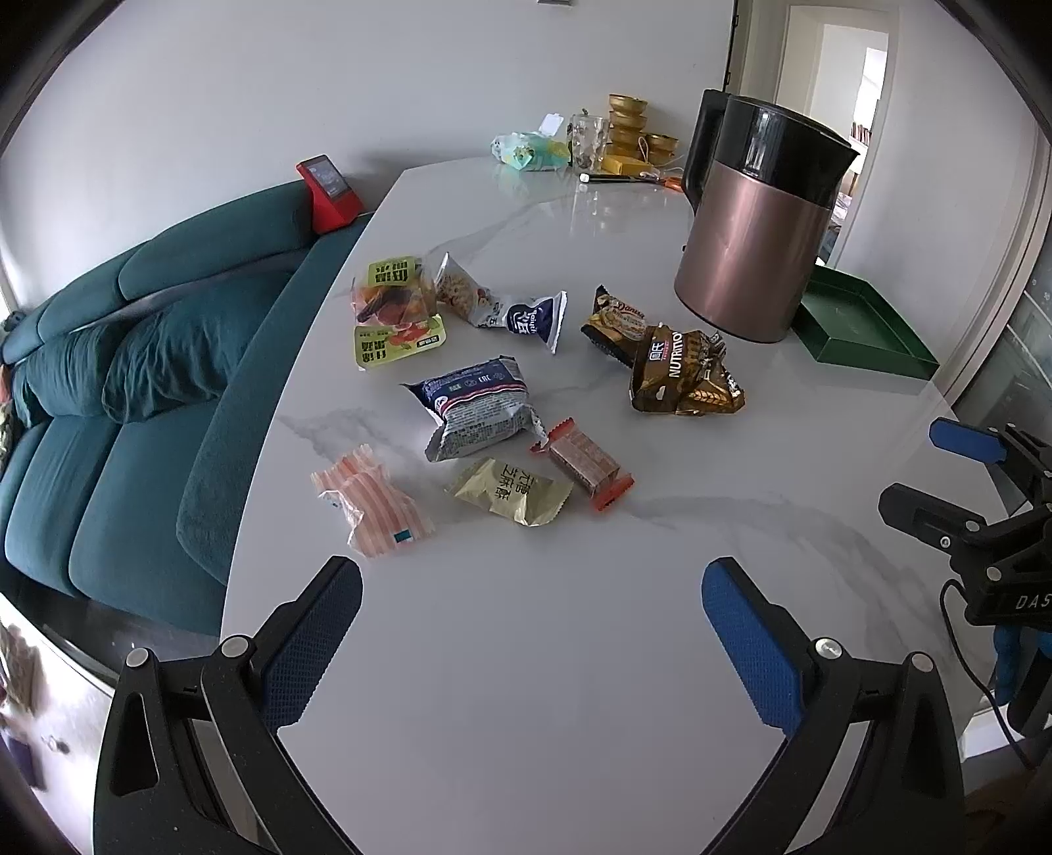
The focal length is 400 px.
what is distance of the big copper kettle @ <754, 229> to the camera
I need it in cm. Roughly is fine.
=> It's about 28 centimetres away.
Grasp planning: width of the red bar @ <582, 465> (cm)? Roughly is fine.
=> Roughly 3 centimetres.
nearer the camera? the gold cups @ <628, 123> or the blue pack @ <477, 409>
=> I'd say the blue pack.
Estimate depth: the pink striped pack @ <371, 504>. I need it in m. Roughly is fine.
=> About 0.21 metres from the camera.
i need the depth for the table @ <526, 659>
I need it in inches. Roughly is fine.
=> That's 7 inches.
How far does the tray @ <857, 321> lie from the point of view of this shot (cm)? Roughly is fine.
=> Looks like 43 centimetres.
